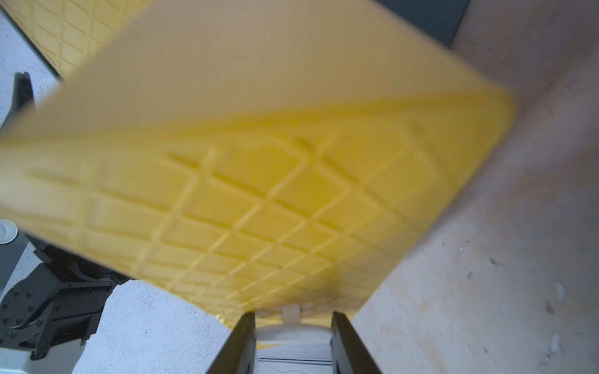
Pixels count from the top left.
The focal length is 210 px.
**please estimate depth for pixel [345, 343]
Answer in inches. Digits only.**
2.9

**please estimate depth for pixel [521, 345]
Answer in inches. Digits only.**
3.8

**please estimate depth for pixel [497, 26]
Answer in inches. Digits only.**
3.7

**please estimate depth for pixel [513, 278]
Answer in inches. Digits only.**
3.8

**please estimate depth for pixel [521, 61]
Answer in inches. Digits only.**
3.4

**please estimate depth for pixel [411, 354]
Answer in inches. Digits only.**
7.7

